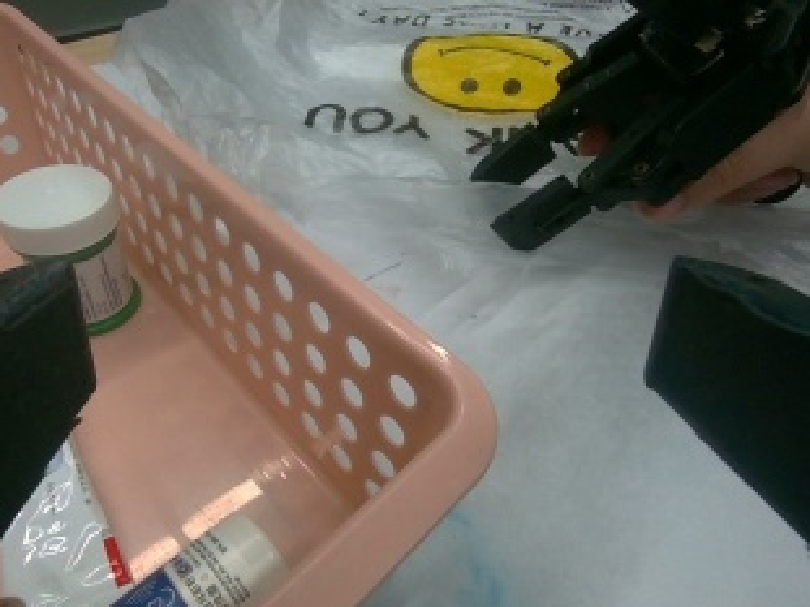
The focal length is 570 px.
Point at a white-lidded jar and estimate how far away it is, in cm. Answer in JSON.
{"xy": [55, 204], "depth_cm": 19.3}
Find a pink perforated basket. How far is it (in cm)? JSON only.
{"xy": [282, 397], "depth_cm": 18.4}
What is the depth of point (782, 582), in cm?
16.8
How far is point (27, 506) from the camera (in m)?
0.165
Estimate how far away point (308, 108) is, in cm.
36.3
